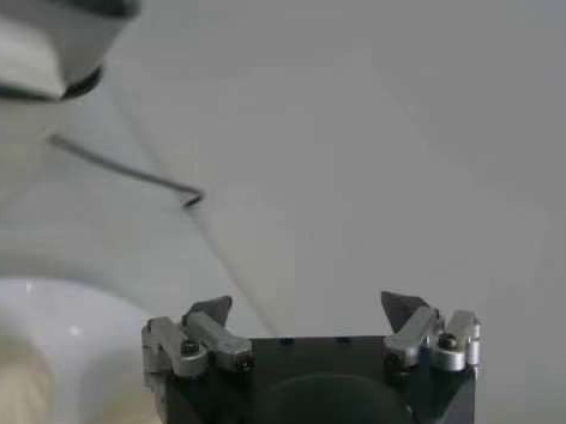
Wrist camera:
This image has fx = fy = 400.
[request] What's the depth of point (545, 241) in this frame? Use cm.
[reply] Approx. 38 cm.
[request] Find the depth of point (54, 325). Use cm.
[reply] Approx. 33 cm.
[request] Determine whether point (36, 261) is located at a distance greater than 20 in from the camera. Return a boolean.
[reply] False
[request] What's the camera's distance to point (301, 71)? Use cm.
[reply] Approx. 49 cm.
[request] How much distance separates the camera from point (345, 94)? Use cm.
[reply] Approx. 47 cm.
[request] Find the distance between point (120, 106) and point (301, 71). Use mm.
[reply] Approx. 332 mm.
